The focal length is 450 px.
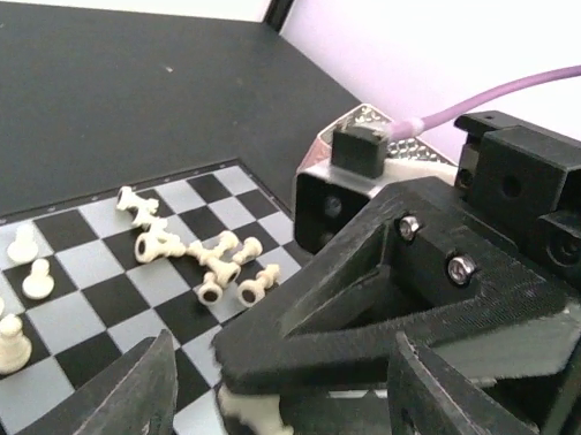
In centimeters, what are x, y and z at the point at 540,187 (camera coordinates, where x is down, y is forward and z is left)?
(-0.8, 11.2, -6.2)

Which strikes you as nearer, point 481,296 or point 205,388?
point 481,296

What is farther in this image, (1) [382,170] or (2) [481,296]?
(1) [382,170]

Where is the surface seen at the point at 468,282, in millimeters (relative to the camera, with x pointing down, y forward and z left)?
(16, 110, -43)

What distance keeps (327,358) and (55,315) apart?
209mm

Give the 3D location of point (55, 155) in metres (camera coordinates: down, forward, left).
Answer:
(-0.050, 0.359, 0.190)

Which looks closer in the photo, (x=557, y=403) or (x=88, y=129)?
(x=557, y=403)

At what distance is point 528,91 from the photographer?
24.75 inches

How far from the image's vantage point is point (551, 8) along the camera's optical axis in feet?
1.93

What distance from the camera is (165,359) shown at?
0.09 m

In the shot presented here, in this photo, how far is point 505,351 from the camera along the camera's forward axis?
9.8 cm

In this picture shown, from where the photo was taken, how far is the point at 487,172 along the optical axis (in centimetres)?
12.6

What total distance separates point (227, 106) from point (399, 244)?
444 mm

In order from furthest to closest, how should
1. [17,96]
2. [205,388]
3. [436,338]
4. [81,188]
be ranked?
1. [17,96]
2. [81,188]
3. [205,388]
4. [436,338]

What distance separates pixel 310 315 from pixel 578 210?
0.229 ft

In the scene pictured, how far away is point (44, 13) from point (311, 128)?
34.8cm

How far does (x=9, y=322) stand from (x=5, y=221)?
0.10 m

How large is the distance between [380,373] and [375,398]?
0.85 inches

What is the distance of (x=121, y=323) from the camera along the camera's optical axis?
0.27m

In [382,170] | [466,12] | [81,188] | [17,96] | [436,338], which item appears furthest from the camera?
[466,12]

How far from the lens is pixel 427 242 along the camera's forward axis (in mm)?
122

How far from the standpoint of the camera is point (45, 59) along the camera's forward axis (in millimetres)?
447

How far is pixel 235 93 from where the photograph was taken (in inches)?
22.46
